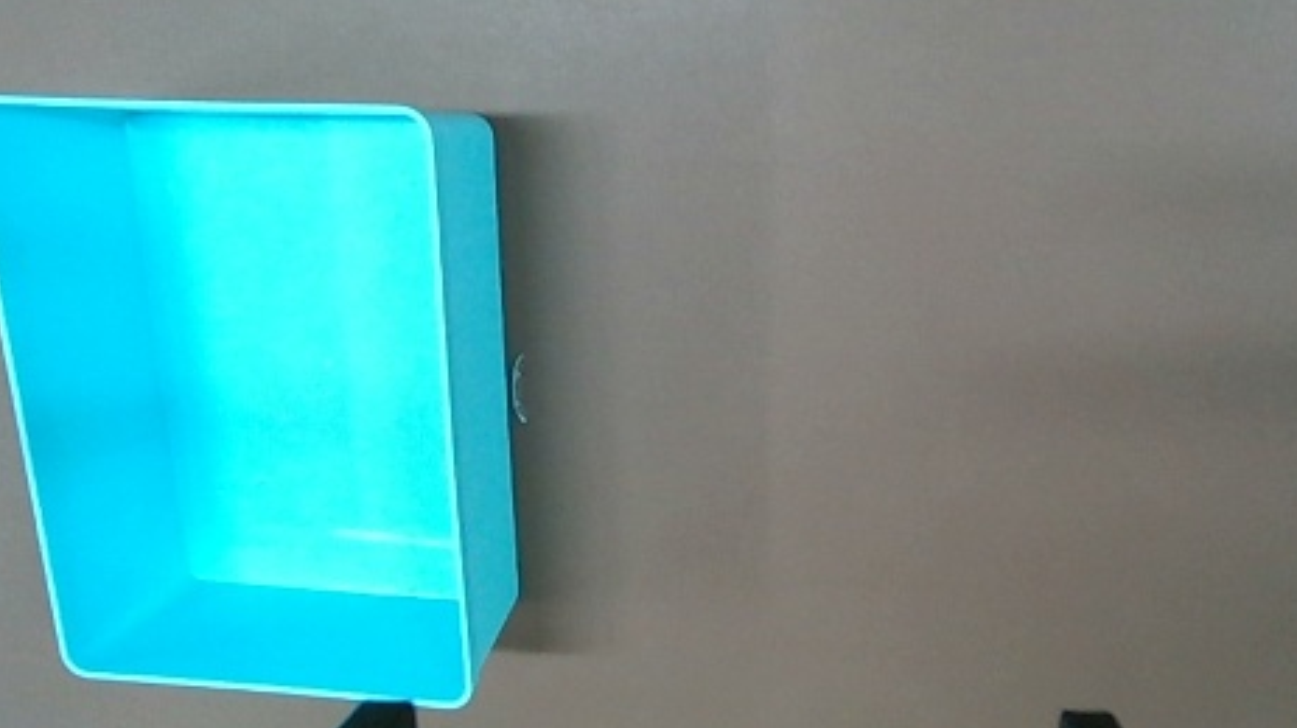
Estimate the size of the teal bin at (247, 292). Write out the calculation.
True size ≈ 33.2 cm
Opposite edges: (228, 104), (257, 691)
Size in the image = √((257 - 228)² + (691 - 104)²) = 588 px
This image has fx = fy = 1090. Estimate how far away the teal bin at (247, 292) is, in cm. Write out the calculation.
Distance = focal length × true size / size in the image = 1090 × 33.2 / 588 = 61.5 cm
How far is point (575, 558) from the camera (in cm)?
67.0
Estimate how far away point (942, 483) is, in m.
0.634
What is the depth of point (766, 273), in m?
0.611
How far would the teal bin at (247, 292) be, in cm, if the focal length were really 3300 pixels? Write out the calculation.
Distance = focal length × true size / size in the image = 3300 × 33.2 / 588 = 186.3 cm
